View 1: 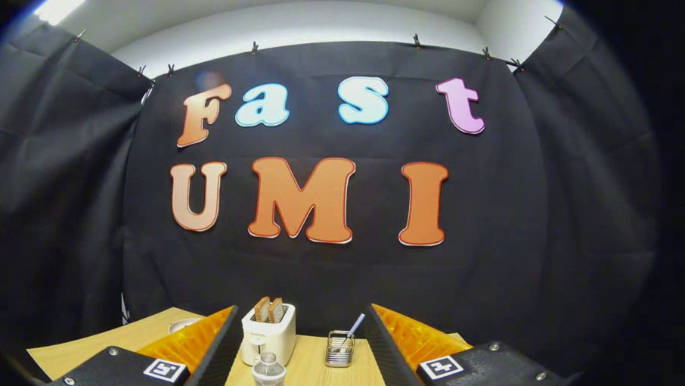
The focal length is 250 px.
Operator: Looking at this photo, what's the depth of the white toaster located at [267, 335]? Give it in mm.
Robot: 444 millimetres from the camera.
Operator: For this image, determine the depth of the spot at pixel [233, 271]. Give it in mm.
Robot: About 733 millimetres from the camera.
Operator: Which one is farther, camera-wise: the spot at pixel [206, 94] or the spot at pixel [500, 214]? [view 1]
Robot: The farther one is the spot at pixel [206, 94].
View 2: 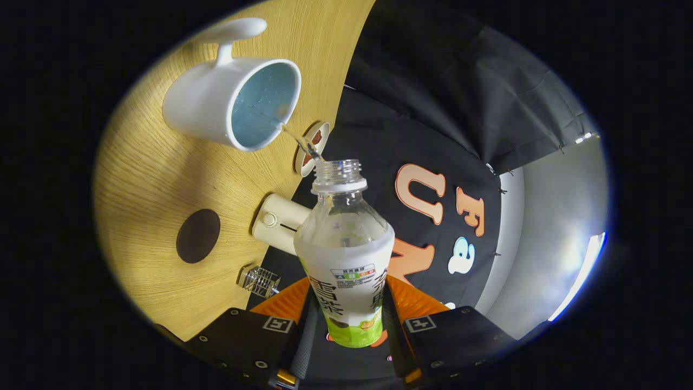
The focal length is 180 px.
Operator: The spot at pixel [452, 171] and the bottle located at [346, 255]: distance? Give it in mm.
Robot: Roughly 987 millimetres.
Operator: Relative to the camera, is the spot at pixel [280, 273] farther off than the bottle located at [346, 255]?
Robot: Yep
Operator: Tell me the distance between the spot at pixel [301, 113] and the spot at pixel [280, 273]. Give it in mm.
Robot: Somewhere around 567 millimetres.
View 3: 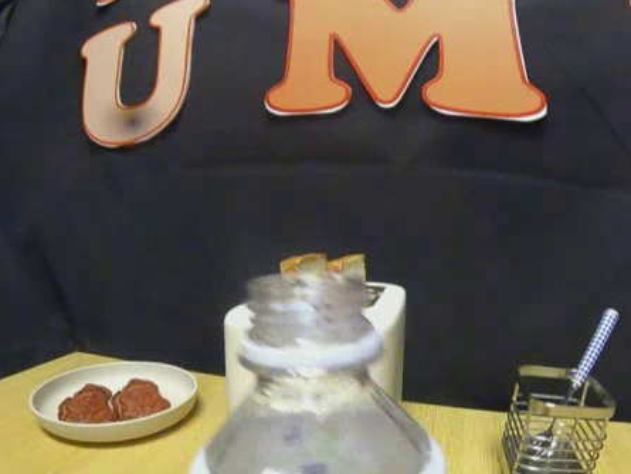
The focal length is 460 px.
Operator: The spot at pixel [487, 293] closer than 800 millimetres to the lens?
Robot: Yep
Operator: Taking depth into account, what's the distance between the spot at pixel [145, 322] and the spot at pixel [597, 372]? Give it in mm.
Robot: Best guess: 609 millimetres.
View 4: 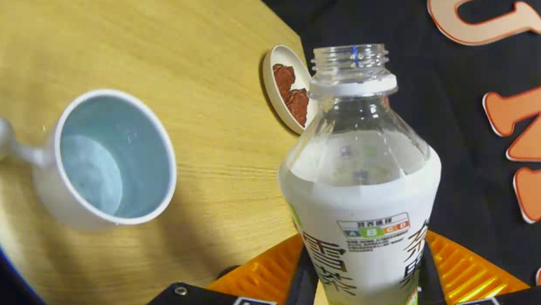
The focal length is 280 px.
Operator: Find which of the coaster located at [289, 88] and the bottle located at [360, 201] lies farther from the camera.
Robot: It would be the coaster.
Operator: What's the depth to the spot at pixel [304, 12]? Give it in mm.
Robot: 743 millimetres.
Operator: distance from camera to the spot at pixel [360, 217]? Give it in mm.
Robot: That's 82 millimetres.
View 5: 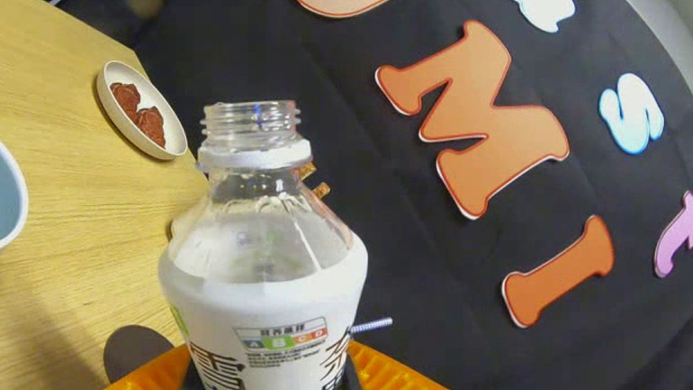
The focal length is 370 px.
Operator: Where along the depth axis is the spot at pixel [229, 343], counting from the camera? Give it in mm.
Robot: Approximately 83 millimetres.
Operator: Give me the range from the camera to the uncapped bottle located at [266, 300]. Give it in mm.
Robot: Somewhere near 78 millimetres.
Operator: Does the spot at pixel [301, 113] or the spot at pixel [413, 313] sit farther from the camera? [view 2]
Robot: the spot at pixel [301, 113]
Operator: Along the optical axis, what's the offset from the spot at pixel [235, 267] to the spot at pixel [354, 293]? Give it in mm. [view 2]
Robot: Roughly -215 millimetres.
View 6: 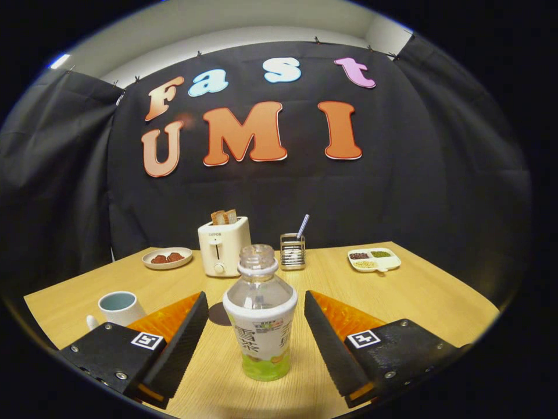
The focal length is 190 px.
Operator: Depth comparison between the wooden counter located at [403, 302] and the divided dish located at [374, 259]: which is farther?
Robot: The divided dish, it's more distant.
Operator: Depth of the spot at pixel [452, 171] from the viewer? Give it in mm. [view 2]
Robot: About 858 millimetres.
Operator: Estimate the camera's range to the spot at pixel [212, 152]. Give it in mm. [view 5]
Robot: 86 millimetres, roughly.
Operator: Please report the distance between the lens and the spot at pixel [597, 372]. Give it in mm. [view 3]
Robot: That's 423 millimetres.
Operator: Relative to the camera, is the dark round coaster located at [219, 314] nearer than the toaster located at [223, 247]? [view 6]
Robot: Yep
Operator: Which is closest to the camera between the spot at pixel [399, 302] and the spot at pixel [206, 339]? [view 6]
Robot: The spot at pixel [206, 339] is the nearer one.
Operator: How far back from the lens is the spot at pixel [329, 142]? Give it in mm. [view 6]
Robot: Its depth is about 640 millimetres.
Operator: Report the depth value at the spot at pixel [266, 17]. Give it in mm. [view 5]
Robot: It's roughly 636 millimetres from the lens.
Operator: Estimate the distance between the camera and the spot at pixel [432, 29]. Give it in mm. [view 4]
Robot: Maybe 525 millimetres.
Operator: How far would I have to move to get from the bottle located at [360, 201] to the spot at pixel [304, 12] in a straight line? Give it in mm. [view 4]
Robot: Looks like 822 millimetres.
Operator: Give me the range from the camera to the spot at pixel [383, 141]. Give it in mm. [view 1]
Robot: It's roughly 758 millimetres from the lens.
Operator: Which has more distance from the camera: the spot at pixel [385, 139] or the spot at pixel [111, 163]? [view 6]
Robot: Looks like the spot at pixel [111, 163].
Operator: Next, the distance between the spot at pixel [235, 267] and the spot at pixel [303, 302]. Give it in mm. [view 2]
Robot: approx 323 millimetres
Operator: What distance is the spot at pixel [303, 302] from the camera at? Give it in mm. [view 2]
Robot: Roughly 96 millimetres from the viewpoint.
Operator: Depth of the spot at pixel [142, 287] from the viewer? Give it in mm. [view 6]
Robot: 357 millimetres from the camera.
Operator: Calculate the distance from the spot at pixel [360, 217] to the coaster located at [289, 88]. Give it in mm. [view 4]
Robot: Around 483 millimetres.
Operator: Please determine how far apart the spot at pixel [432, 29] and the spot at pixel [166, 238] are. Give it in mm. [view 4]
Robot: Best guess: 688 millimetres.
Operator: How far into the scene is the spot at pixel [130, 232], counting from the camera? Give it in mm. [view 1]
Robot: Estimated at 804 millimetres.
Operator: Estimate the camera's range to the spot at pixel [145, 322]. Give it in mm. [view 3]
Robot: The camera is 648 millimetres from the spot at pixel [145, 322].
